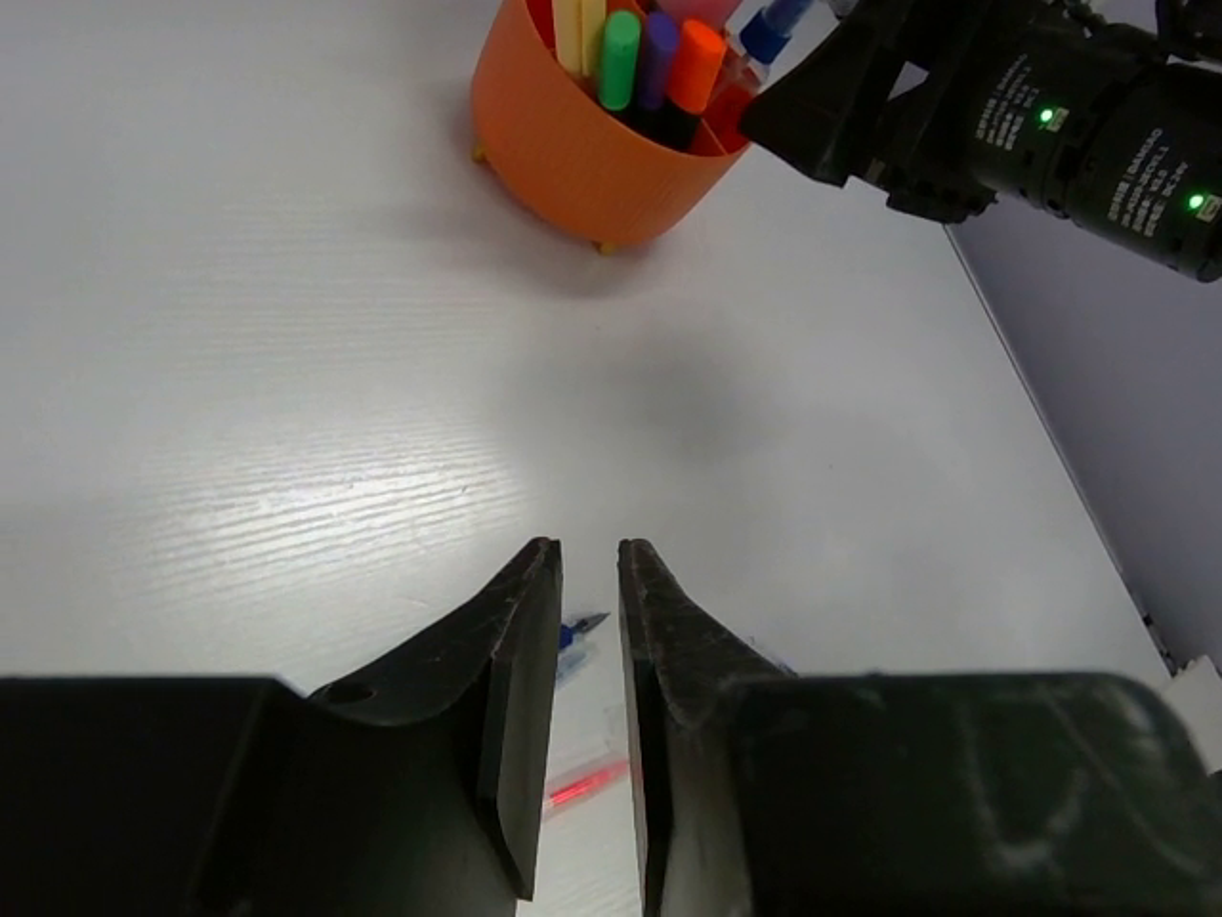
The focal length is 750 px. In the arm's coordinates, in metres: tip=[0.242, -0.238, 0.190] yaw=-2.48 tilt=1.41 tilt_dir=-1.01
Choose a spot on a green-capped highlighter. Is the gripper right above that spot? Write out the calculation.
Green-capped highlighter: pixel (621, 33)
Where the gripper would land: (371, 703)
Offset right in the picture ≈ 0.038 m
Offset up in the picture ≈ 0.265 m
Picture right, in the arm's axes = (cos(yaw), sin(yaw)) = (cos(-2.48), sin(-2.48)) = (-0.789, -0.614)
Picture up, in the arm's axes = (-sin(yaw), cos(yaw)) = (0.614, -0.789)
Move = offset right · picture right + offset up · picture up = 0.038 · (-0.789, -0.614) + 0.265 · (0.614, -0.789) = (0.133, -0.232) m
Target = tip + move = (0.242, -0.238) + (0.133, -0.232) = (0.375, -0.470) m
Distance to move = √(0.133² + (-0.232)²) = 0.267 m
Lined up (within 0.02 m)? 0.267 ≥ 0.02, so no
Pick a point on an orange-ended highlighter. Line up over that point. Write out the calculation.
Orange-ended highlighter: pixel (701, 46)
Where the gripper would land: (371, 703)
Offset right in the picture ≈ 0.074 m
Offset up in the picture ≈ 0.271 m
Picture right, in the arm's axes = (cos(yaw), sin(yaw)) = (cos(-2.48), sin(-2.48)) = (-0.789, -0.614)
Picture up, in the arm's axes = (-sin(yaw), cos(yaw)) = (0.614, -0.789)
Move = offset right · picture right + offset up · picture up = 0.074 · (-0.789, -0.614) + 0.271 · (0.614, -0.789) = (0.108, -0.259) m
Target = tip + move = (0.242, -0.238) + (0.108, -0.259) = (0.350, -0.497) m
Distance to move = √(0.108² + (-0.259)²) = 0.281 m
Already lined up (within 0.02 m)? 0.281 ≥ 0.02, so no
